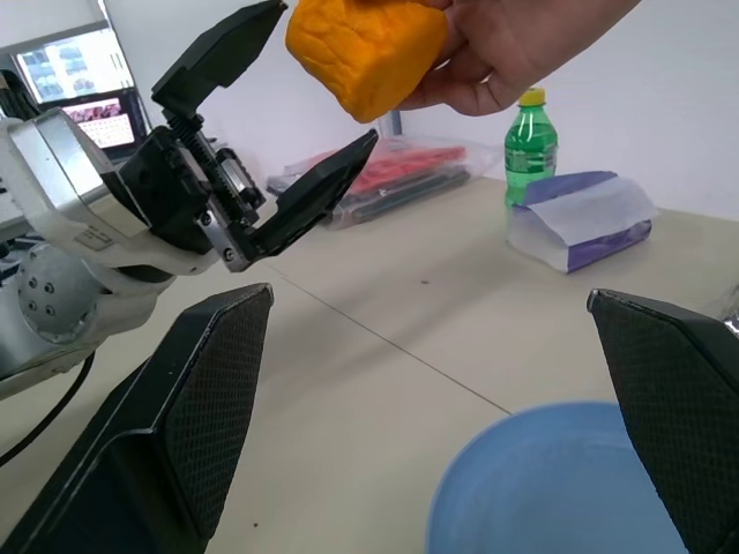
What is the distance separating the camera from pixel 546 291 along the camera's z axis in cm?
46.3

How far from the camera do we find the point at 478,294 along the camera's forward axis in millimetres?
477

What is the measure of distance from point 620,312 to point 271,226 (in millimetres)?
168

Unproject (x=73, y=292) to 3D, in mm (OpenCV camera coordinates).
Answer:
(-155, 8, 242)

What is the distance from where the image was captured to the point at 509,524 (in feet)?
0.843

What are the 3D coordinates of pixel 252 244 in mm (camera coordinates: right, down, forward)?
(-55, -16, 225)

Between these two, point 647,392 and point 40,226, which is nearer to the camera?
point 647,392

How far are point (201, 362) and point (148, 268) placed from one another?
0.205 metres

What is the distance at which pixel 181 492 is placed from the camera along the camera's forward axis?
0.206ft

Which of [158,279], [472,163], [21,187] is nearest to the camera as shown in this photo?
[21,187]

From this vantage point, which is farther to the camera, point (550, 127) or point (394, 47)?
point (550, 127)

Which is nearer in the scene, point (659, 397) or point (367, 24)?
point (659, 397)

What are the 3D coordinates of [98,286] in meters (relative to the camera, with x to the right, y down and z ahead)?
(-0.143, 0.005, 0.244)

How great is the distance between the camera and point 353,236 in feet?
2.174

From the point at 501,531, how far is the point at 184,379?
252 mm

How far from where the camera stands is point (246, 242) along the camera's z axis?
22.3 centimetres

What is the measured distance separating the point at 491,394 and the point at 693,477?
0.963 feet

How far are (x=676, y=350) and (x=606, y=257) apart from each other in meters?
0.481

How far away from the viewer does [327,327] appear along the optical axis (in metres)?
0.468

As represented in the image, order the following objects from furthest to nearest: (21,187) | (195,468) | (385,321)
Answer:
(385,321) > (21,187) > (195,468)

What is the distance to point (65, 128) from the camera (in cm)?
17.4

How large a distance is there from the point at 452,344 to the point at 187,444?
36.8cm

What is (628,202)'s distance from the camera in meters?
0.466
